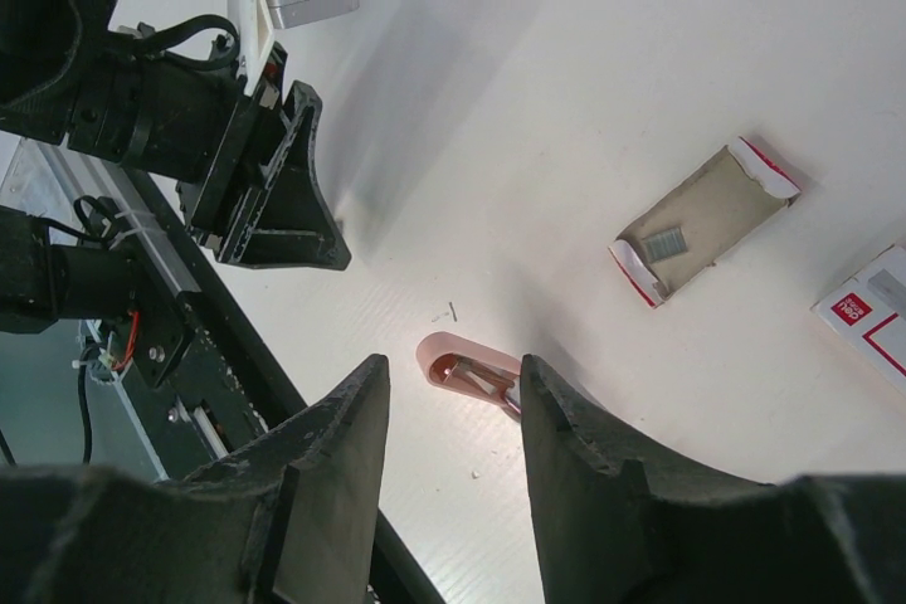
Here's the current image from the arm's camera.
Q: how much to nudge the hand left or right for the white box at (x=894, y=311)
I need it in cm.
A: right 16.8 centimeters
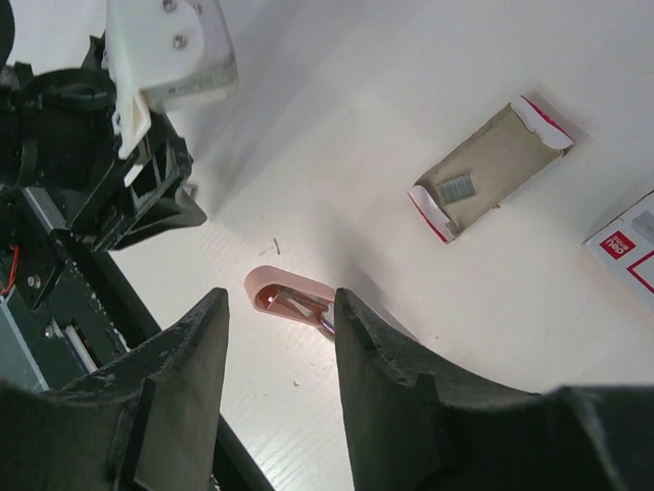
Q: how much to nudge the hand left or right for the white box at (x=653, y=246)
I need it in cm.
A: right 16.4 centimeters
